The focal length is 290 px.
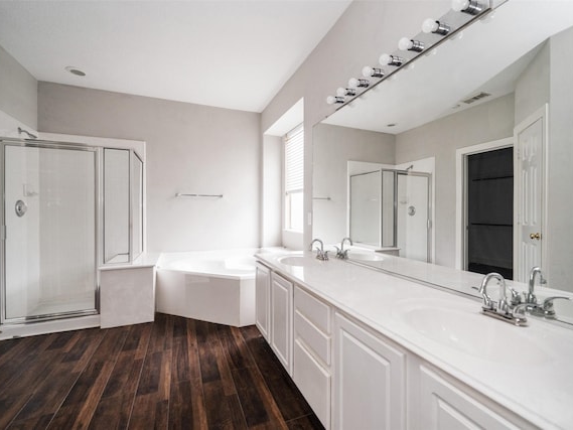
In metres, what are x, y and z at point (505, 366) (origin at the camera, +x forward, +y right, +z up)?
(0.70, 0.54, -0.37)

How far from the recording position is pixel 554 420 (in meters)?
0.52

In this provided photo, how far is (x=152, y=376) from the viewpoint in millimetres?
2063

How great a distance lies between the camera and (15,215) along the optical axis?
288 centimetres

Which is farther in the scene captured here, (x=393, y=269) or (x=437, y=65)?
(x=393, y=269)

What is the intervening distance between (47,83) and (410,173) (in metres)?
4.12

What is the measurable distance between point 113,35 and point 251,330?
114 inches

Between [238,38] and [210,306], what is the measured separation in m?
2.54

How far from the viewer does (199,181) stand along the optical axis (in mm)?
4094

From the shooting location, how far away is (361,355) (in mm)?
1069

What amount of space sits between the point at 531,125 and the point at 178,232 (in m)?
3.87

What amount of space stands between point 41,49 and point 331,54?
2.69 m

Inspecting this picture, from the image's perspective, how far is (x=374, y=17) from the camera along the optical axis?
1848 millimetres

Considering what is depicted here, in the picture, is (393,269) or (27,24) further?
(27,24)

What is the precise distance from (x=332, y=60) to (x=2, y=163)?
311 cm

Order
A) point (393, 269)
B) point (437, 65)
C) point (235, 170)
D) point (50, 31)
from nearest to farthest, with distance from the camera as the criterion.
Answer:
point (437, 65)
point (393, 269)
point (50, 31)
point (235, 170)

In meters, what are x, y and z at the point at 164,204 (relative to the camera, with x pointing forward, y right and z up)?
(3.94, -1.63, 0.13)

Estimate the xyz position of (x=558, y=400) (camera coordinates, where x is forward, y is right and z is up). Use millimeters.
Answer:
(572, 555, -378)

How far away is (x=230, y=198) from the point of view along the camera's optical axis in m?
4.25

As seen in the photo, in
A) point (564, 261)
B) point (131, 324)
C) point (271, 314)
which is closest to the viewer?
point (564, 261)

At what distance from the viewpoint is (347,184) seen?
6.99ft

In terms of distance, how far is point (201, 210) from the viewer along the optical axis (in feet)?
13.5
